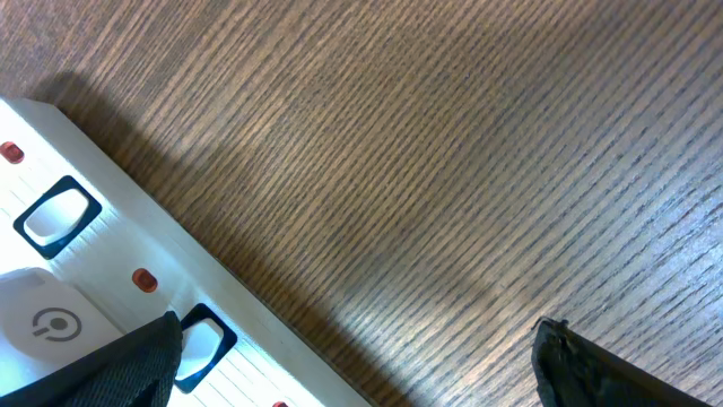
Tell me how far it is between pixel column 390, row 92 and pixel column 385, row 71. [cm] 0.6 cm
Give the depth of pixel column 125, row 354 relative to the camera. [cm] 7.3 cm
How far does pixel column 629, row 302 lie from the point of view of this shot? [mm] 104 mm
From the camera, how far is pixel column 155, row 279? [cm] 10.4 cm
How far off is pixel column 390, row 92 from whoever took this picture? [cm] 10.9 cm
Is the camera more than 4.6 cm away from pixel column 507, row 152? yes
